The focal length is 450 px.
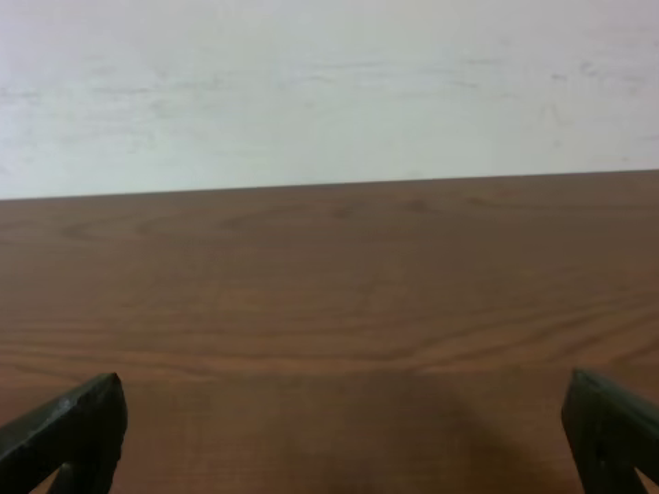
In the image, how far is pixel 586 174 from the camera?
58.9cm

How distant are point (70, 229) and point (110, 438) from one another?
1.710 feet

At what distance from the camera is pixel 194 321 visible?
1.229ft

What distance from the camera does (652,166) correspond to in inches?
23.16

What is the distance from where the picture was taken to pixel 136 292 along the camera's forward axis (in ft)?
1.36

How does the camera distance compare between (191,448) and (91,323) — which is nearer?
(191,448)

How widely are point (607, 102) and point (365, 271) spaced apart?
39.6cm

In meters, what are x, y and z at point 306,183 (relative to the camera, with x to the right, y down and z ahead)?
(-0.030, -0.087, 0.609)

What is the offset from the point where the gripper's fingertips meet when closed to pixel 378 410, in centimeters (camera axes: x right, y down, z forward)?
(3.0, 7.2, 19.4)

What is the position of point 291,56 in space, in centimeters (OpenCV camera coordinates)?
(-4.4, -22.5, 52.7)

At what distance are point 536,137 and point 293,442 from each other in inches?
19.41

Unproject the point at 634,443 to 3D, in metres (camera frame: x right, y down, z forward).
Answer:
(0.051, 0.033, 0.072)

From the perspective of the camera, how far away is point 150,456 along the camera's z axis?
0.27 meters

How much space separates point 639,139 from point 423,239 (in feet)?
1.15

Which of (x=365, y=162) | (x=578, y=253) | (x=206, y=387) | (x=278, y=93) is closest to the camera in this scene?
(x=206, y=387)

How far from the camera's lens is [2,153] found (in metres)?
0.59

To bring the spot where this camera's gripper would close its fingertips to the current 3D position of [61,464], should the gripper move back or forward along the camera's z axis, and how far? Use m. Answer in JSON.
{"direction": "back", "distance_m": 0.019}

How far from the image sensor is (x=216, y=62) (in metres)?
0.53

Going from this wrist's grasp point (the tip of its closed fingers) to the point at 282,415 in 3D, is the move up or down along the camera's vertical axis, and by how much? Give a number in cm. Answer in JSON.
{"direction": "down", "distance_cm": 7.5}

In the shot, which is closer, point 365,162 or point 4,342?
point 4,342

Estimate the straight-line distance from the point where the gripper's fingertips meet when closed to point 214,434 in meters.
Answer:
0.22

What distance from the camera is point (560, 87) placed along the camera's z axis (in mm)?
539

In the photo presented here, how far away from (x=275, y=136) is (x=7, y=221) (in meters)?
0.35

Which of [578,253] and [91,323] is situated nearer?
[91,323]

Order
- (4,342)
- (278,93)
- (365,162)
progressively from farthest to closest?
(365,162), (278,93), (4,342)

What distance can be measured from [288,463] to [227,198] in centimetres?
39.4

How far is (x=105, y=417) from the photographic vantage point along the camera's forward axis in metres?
0.09
